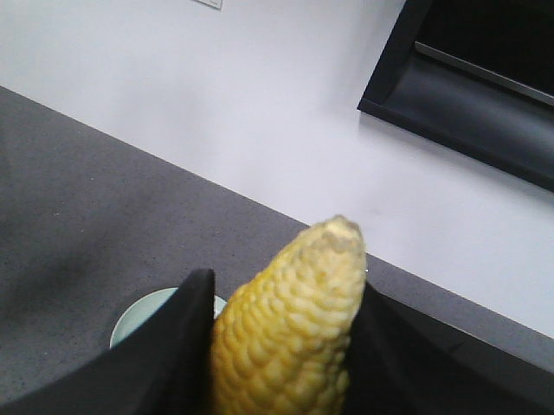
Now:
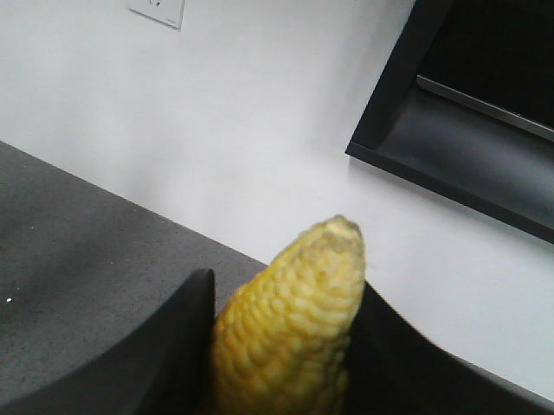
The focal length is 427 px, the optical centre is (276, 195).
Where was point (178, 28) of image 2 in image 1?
[219, 8]
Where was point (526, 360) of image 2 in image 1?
[508, 291]
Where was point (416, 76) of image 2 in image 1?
[414, 42]
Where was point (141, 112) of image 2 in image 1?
[183, 82]
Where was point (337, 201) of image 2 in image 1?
[348, 156]
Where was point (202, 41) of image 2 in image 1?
[238, 19]
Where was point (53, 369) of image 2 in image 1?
[123, 281]
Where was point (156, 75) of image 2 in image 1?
[197, 49]
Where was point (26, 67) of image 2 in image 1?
[83, 44]
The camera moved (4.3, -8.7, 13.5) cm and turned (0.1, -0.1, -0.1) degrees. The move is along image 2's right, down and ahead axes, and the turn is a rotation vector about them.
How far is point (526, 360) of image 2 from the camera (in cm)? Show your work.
Same point in image 1: (508, 291)
Lens distortion: small
Without the rotation = (508, 291) rotated by (-0.1, 0.1, 0.1) degrees = (509, 292)
Parallax in y = 292 - 360 = -68 px
Pixels from centre = 292 - 195 = 97 px
Depth = (focal length * move down - pixels from centre * move ahead) / parallax = (427 * (-8.7) - 97 * 13.5) / (-68) = (-3714.9 - 1309.5) / (-68) = -5024.4 / (-68) = 73.9 cm
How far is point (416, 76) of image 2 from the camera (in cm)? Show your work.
Same point in image 1: (414, 42)
Lens distortion: small
Without the rotation = (414, 42) rotated by (-0.1, 0.1, 0.1) degrees = (415, 43)
Parallax in y = 43 - 76 = -33 px
Pixels from centre = 43 - 195 = -152 px
Depth = (focal length * move down - pixels from centre * move ahead) / parallax = (427 * (-8.7) - (-152) * 13.5) / (-33) = (-3714.9 - (-2052)) / (-33) = -1662.9 / (-33) = 50.4 cm
